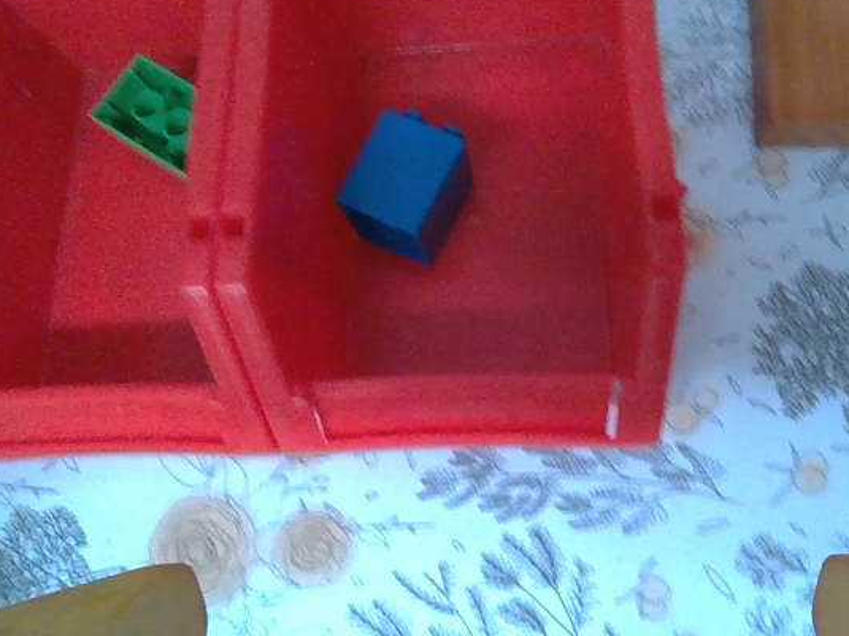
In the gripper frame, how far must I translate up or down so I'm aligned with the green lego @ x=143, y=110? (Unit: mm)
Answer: The gripper should go 58 mm up.
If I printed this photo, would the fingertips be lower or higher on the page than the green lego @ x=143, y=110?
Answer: In the photo, the fingertips appear lower than the green lego @ x=143, y=110.
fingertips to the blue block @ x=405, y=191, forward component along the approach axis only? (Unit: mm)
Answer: Approx. 145 mm.
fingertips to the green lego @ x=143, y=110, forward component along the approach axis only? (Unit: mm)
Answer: Approx. 188 mm.
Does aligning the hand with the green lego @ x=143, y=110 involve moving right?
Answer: no
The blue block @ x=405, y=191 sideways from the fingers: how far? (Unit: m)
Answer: Best guess: 0.033 m left.
